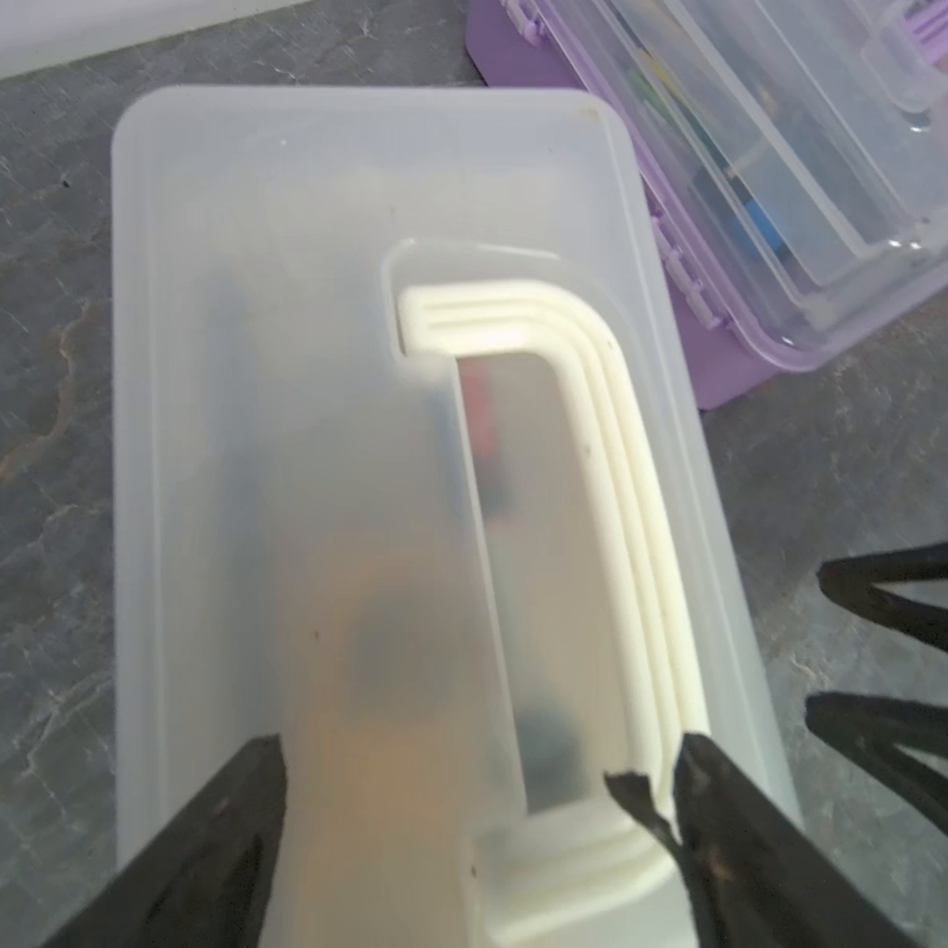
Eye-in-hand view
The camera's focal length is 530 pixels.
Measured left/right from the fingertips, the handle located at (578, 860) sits 2 centimetres to the right.
